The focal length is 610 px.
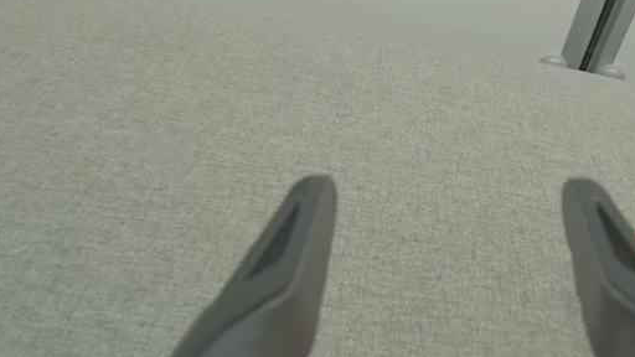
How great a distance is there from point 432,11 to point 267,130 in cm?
45.4

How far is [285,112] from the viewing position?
0.322m

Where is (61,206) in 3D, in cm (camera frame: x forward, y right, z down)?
(25.8, -9.4, 1.0)

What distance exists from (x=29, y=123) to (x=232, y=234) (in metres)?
0.115

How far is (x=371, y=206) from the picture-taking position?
26.5 centimetres

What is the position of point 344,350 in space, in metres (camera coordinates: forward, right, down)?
(0.210, 0.010, 0.057)

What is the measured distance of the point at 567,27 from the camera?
67.2 centimetres

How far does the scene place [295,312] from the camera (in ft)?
0.266

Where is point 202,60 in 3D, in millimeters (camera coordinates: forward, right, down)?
(364, -62, -68)

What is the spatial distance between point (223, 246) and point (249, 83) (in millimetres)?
127

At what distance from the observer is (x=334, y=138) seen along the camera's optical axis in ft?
0.996

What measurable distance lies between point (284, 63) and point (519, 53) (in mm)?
431

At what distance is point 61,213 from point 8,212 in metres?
0.018

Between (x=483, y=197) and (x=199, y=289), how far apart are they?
12.7 cm

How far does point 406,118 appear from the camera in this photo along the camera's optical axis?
0.325 metres

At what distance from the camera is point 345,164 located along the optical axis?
0.941ft

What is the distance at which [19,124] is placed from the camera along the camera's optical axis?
301 mm

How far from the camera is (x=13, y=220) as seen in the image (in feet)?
0.829
